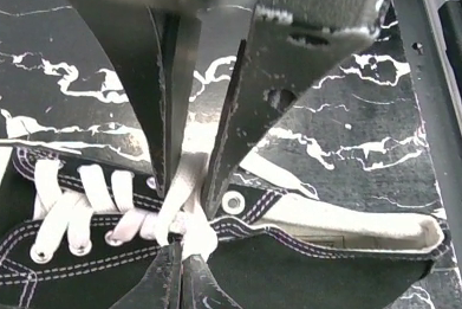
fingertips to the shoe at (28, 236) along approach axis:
3.5 centimeters
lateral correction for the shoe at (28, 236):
Left: 6.9 centimeters
